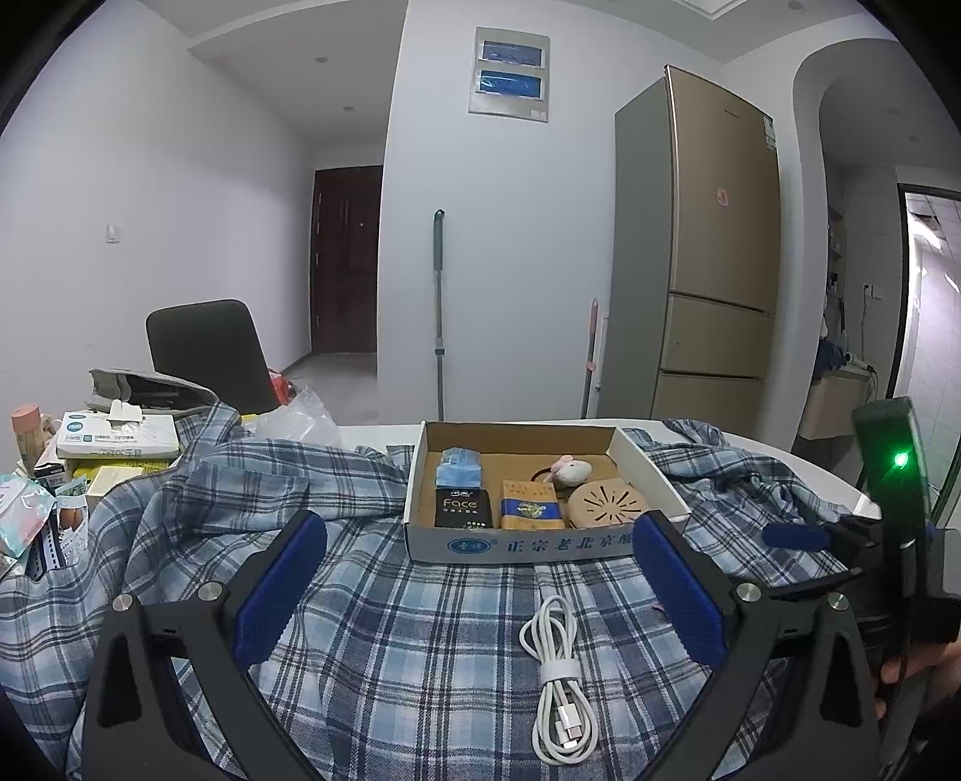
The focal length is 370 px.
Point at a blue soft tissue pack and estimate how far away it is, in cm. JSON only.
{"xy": [458, 470], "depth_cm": 33.1}
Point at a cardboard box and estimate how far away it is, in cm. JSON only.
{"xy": [512, 451], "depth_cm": 44.0}
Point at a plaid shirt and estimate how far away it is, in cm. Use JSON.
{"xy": [398, 671], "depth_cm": 17.6}
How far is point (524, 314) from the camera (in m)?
1.449
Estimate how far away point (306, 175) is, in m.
3.086
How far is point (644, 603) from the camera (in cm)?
23.1
